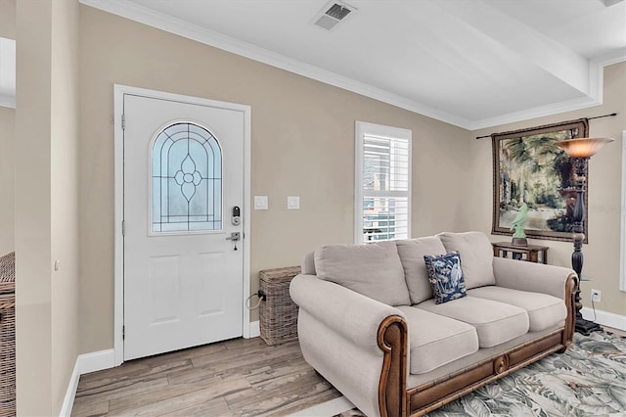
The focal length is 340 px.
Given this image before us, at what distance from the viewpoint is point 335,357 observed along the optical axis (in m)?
2.07

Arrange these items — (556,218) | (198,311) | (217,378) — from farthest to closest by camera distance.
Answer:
1. (556,218)
2. (198,311)
3. (217,378)

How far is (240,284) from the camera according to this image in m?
3.15

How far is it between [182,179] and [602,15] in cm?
357

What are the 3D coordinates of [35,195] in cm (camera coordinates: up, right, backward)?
(6, -133, -165)

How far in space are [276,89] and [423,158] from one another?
214cm

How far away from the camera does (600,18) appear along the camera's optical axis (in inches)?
106

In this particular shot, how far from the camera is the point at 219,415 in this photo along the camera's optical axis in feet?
6.68

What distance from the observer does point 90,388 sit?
7.64 feet

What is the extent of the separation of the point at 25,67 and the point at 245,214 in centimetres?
185

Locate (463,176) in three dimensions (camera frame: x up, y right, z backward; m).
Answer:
(0.44, 2.09, -4.77)

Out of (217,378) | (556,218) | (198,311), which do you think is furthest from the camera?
(556,218)

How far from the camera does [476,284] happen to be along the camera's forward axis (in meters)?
3.07

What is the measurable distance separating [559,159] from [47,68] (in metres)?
4.56

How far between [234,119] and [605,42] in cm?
343

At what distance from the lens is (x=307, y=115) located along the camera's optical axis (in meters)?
3.52

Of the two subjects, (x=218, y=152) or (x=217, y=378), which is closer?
(x=217, y=378)

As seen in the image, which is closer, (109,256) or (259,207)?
(109,256)

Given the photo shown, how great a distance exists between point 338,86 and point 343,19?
42.0 inches

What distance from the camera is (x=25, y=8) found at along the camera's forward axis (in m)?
1.62

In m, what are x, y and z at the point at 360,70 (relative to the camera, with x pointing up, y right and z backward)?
(1.41, 0.49, -3.50)

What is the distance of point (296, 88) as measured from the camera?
11.3 ft
